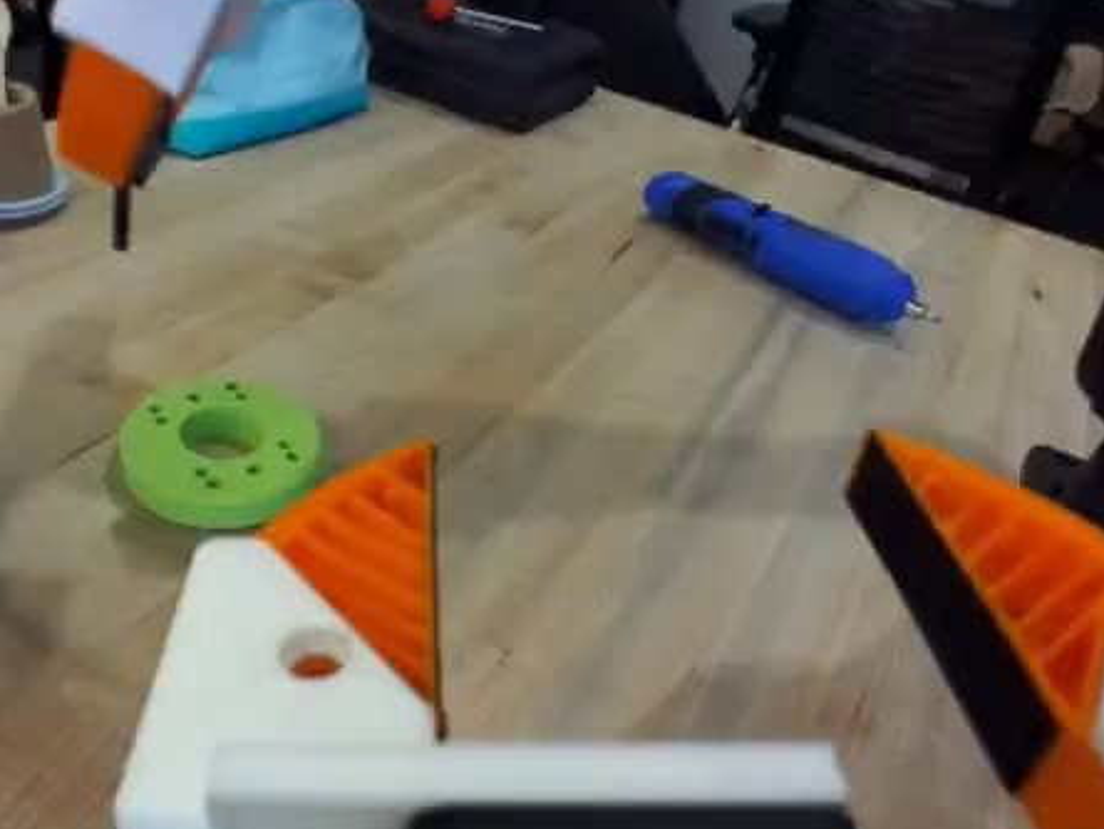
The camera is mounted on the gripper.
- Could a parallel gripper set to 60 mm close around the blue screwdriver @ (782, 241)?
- yes
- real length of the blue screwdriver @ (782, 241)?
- roughly 212 mm
